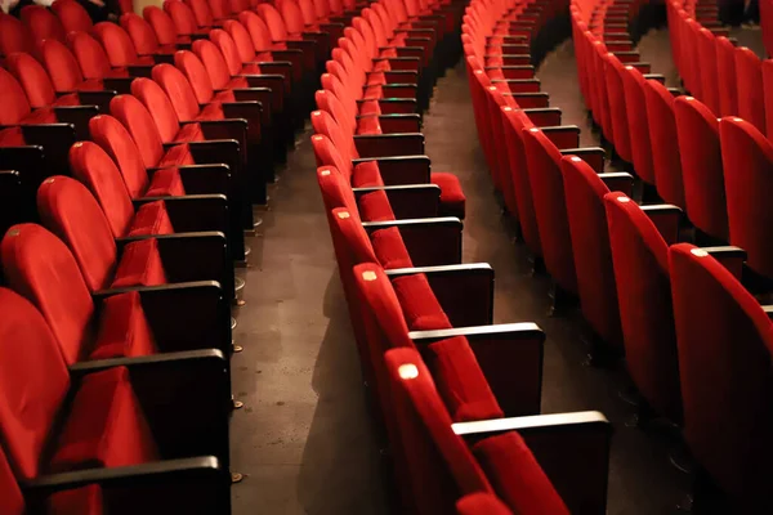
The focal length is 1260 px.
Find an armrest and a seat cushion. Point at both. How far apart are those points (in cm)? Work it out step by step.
Armrest: at (179, 399), depth ≈ 324.4 cm
Seat cushion: at (104, 425), depth ≈ 299.0 cm
Offset across the image ≈ 14.0 cm
Depth offset = 324.4 − 299.0 = 25.4 cm
Straight-line distance = √(offset across the image² + depth offset²) = √(14.0² + 25.4²) = 29.0 cm
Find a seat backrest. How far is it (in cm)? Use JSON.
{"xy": [723, 372], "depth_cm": 302.9}
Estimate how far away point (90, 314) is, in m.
3.51
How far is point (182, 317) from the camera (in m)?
3.65
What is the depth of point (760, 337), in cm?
288.4
